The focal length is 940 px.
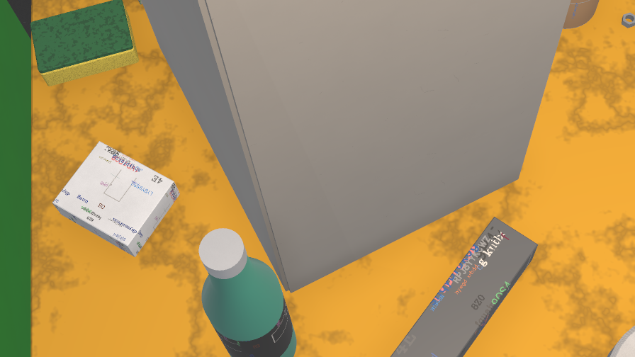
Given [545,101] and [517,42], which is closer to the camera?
[517,42]

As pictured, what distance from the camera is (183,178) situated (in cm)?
90.5

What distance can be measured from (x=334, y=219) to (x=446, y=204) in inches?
5.42

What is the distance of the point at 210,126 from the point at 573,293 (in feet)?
1.154

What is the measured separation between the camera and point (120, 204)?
0.864 meters

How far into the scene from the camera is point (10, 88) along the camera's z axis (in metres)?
1.313

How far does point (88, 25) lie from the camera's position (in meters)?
0.952

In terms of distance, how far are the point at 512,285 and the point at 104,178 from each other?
1.266 feet

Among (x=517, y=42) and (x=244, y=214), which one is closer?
(x=517, y=42)

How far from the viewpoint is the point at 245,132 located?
1.877 feet

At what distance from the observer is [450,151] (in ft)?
2.456

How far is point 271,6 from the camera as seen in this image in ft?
1.572

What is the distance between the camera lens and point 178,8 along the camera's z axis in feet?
1.875

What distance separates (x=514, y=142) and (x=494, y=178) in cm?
6.2

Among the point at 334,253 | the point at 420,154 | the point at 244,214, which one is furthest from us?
the point at 244,214

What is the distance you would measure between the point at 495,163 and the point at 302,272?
7.64 inches

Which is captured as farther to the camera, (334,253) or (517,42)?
(334,253)

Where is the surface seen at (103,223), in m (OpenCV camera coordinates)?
(-0.196, 0.041, 0.857)

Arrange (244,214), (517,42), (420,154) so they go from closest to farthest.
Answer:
(517,42) → (420,154) → (244,214)

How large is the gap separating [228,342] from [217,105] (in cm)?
20.5

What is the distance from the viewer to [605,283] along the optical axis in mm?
831

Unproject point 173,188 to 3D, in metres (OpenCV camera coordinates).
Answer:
(-0.135, 0.010, 0.878)

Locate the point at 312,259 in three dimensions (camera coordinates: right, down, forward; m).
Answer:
(-0.004, 0.070, 0.803)
